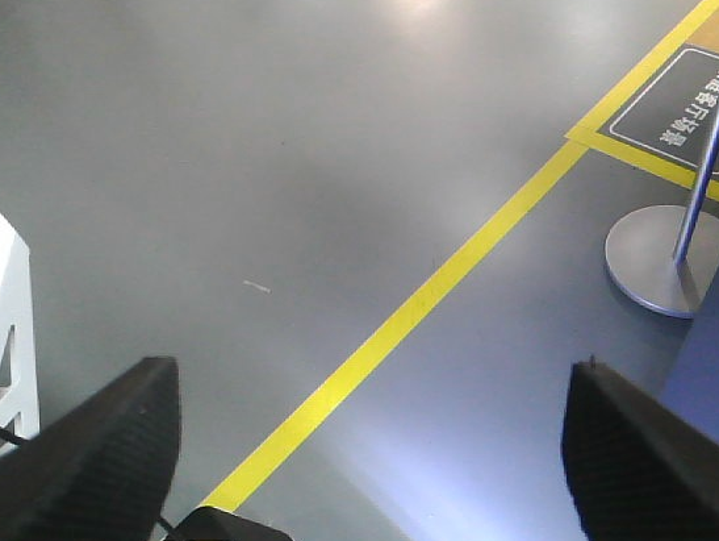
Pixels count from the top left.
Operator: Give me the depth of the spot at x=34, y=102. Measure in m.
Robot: 2.08
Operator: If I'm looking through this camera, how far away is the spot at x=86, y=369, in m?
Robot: 1.37
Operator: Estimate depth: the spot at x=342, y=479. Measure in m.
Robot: 1.12
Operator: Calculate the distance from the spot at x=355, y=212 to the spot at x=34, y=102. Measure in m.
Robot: 1.23
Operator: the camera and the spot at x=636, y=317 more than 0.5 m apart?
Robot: yep
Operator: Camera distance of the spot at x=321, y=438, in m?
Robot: 1.17
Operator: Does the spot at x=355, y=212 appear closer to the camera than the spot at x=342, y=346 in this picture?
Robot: nope
